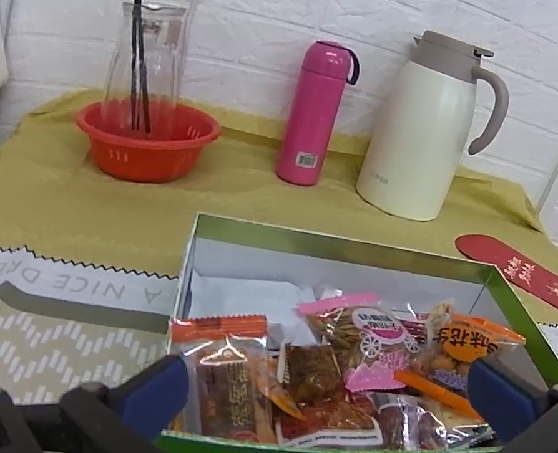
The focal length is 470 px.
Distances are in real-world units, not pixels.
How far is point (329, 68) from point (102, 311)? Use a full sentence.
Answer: Measured in 3D, the distance from point (329, 68) to point (102, 311) is 41.3 centimetres.
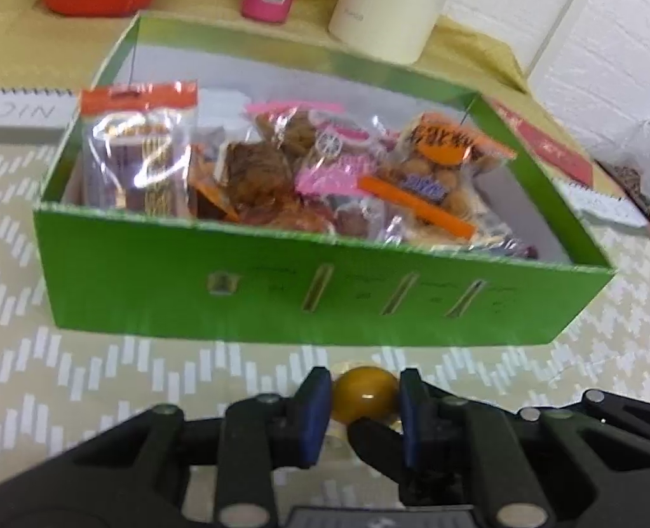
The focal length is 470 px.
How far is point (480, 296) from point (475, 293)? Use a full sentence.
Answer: Measured in 3D, the distance from point (480, 296) to point (475, 293) is 0.4 centimetres.
